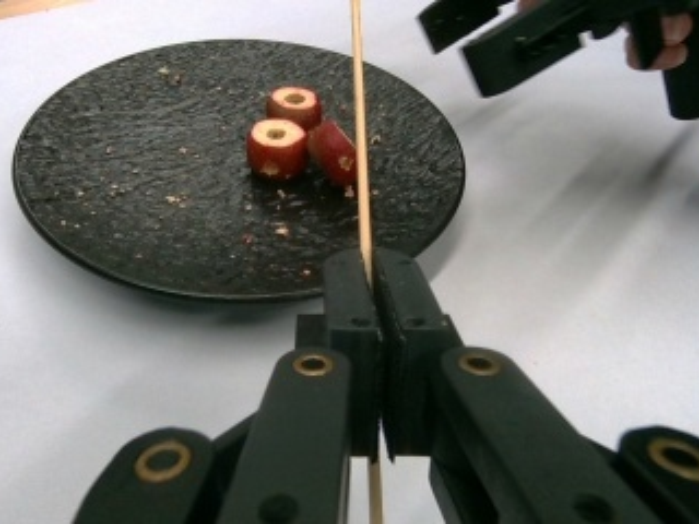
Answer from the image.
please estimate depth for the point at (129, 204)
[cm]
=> 20 centimetres
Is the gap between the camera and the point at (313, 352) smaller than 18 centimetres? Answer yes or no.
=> yes
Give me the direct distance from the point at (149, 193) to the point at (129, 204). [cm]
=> 1 centimetre
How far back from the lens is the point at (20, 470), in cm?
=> 13 centimetres
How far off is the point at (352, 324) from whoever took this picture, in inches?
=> 3 inches
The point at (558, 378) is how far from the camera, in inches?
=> 7 inches
